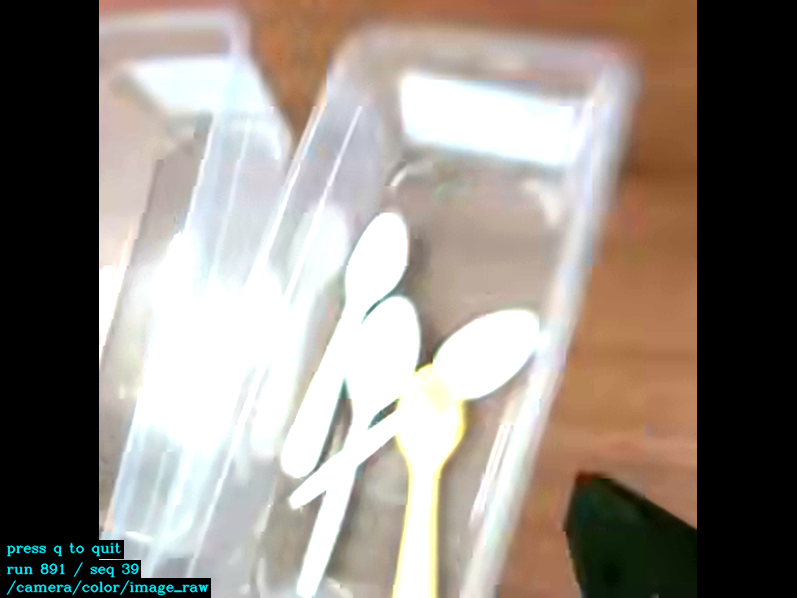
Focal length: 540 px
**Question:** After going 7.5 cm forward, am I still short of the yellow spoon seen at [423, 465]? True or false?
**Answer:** true

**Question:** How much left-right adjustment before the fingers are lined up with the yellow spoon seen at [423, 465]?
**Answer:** About 5.3 cm to the right, I think.

